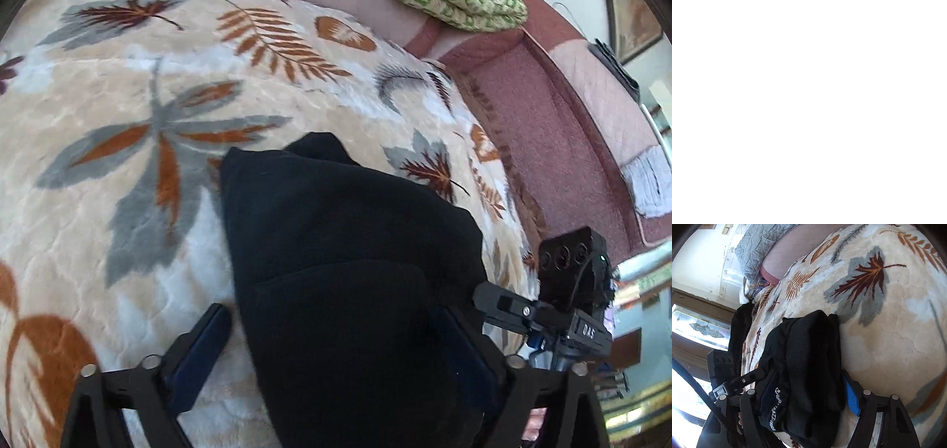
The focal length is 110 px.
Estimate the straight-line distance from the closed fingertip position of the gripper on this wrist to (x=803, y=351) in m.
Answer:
0.039

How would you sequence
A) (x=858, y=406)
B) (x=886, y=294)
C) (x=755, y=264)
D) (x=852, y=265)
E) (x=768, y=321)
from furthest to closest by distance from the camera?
(x=755, y=264) → (x=768, y=321) → (x=852, y=265) → (x=886, y=294) → (x=858, y=406)

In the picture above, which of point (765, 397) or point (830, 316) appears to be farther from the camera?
point (830, 316)

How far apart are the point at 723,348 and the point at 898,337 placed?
1.473 metres

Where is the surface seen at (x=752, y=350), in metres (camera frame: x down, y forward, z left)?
(0.038, 0.467, 0.273)

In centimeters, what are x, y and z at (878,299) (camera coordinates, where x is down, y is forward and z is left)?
(-5.3, 9.9, -8.6)

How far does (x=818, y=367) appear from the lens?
10.1 cm

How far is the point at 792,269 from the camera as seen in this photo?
1.348ft

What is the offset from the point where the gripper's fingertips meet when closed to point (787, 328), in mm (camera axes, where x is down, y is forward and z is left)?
(-54, 2, 27)

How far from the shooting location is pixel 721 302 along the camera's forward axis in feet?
3.258

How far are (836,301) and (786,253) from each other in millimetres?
506

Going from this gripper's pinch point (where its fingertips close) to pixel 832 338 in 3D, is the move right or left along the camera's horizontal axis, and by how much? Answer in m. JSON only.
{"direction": "right", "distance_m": 0.026}

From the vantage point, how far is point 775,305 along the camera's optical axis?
0.405 metres

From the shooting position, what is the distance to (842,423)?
8.8 centimetres

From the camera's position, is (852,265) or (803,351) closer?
(803,351)

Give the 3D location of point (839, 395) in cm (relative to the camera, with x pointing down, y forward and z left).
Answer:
(5.3, 9.3, -3.1)

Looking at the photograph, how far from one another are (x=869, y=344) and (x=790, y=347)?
86 millimetres

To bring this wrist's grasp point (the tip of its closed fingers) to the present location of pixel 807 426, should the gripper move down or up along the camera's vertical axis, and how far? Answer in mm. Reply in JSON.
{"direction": "down", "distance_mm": 55}

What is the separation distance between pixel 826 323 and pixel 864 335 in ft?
0.150

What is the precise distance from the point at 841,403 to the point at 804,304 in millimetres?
202

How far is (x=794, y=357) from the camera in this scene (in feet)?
0.359

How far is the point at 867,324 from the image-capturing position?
107 mm

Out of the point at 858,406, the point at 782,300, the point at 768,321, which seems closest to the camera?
the point at 858,406

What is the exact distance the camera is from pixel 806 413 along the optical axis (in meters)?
0.094

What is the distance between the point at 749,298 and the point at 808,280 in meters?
0.724

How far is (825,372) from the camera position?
0.326ft

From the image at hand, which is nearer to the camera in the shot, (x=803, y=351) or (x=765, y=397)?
(x=765, y=397)
